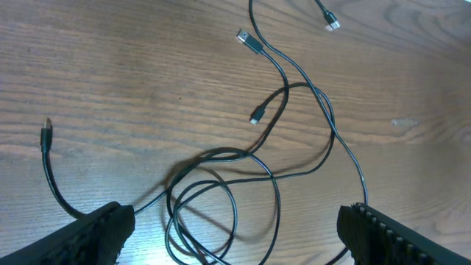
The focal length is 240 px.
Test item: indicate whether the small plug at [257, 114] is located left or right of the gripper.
right
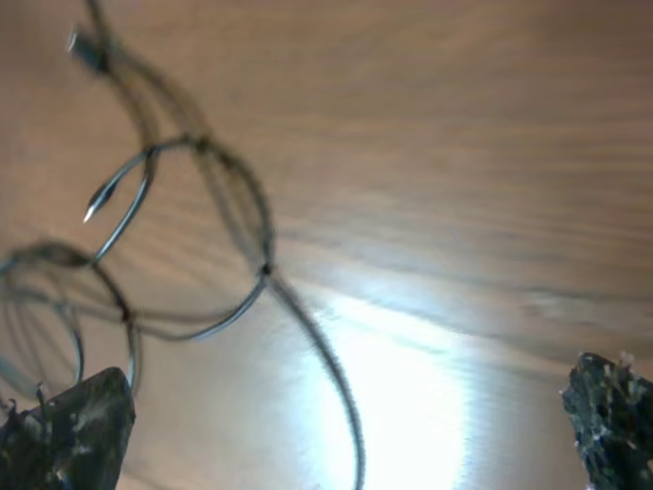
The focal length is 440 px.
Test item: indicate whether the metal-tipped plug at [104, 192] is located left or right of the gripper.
left
